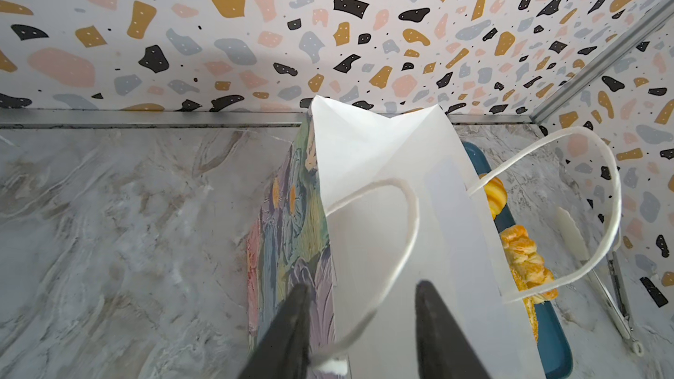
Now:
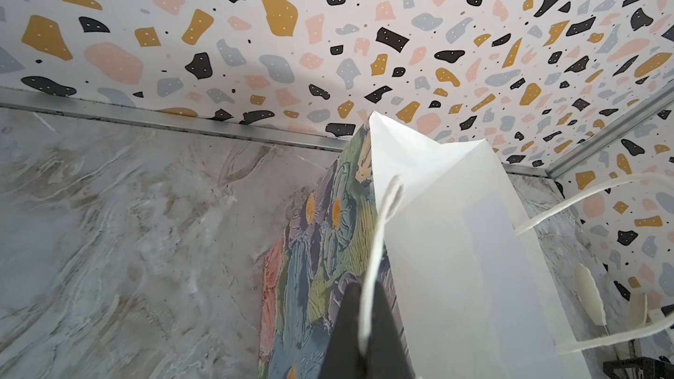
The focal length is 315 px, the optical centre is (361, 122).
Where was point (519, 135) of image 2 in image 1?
[498, 85]
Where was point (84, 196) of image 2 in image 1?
[54, 207]
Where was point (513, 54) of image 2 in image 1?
[481, 4]
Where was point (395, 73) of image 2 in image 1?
[361, 40]
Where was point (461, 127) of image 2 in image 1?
[438, 85]
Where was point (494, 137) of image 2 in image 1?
[474, 91]
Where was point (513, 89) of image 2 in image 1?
[486, 40]
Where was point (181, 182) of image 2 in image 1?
[154, 178]
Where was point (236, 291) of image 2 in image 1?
[221, 275]
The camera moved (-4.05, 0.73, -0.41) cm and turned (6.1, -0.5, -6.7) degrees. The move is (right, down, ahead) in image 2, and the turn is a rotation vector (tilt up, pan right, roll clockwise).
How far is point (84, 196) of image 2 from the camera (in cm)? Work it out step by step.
Match in image 1: (54, 207)
Lens distortion: small, but non-square pixels can throw off triangulation
Depth ≈ 33.7 cm
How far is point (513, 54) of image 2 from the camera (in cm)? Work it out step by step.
Match in image 1: (481, 4)
Lens distortion: small, but non-square pixels can throw off triangulation
Depth ≈ 53.1 cm
